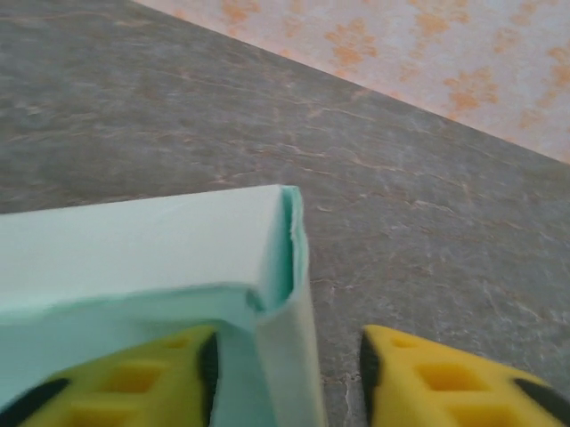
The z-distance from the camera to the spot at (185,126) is 31.1 cm.
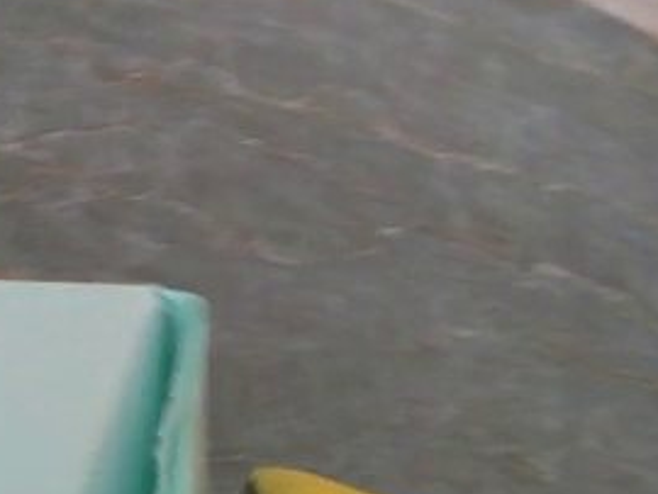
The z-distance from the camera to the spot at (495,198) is 33.6 cm.
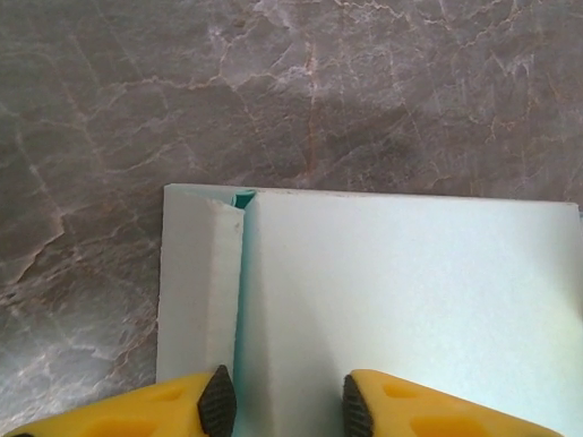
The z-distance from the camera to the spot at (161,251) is 12.2 cm.
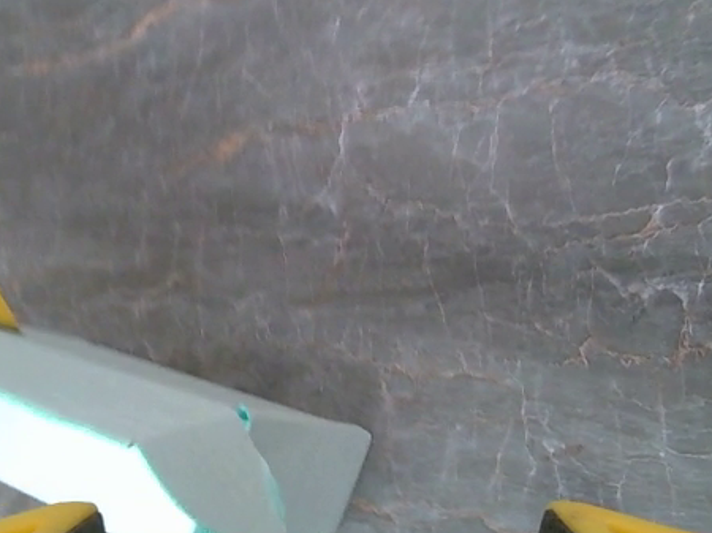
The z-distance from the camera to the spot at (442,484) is 22.9 cm.
